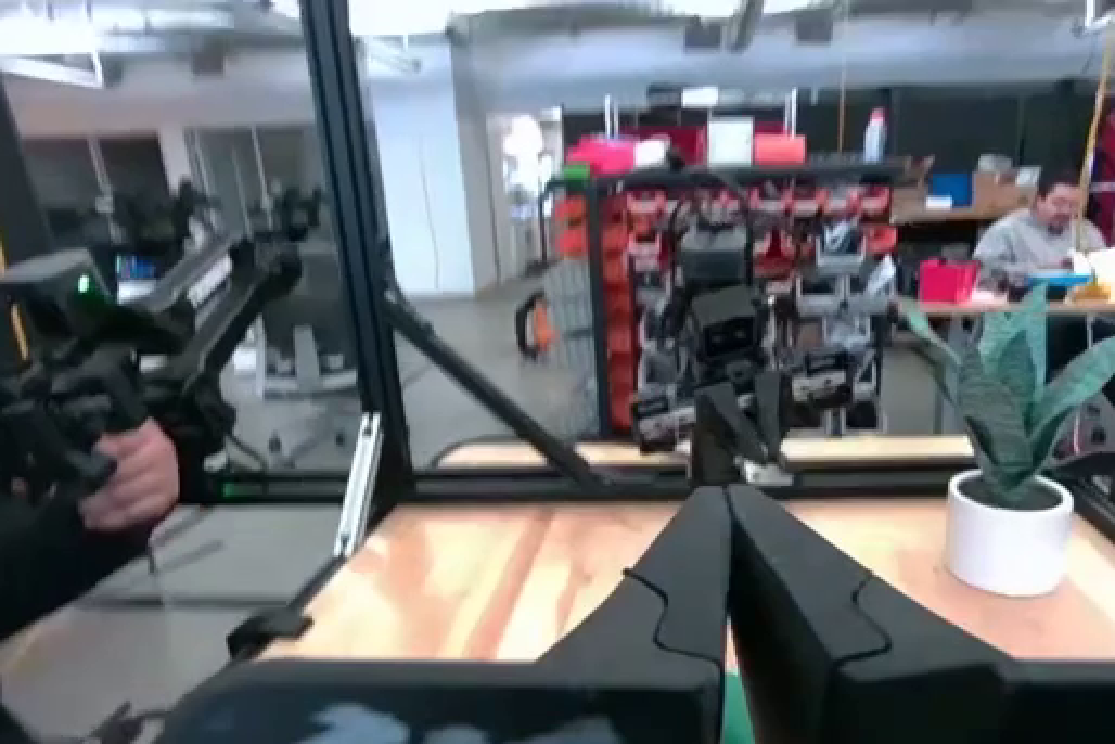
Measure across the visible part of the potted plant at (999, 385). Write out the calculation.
Physical size ≈ 23.4 cm
Edges: (946, 559), (1028, 292)
Size in the image = √((1028 − 946)² + (559 − 292)²) = 279 px
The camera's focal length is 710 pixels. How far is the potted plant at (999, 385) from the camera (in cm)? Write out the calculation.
Depth = focal length × physical size ÷ size in the image = 710 × 23.4 ÷ 279 = 59.5 cm
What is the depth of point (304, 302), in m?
2.996
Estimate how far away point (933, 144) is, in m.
3.937
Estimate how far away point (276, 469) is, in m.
0.833
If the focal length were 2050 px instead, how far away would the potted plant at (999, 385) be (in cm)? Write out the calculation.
Depth = focal length × physical size ÷ size in the image = 2050 × 23.4 ÷ 279 = 171.9 cm
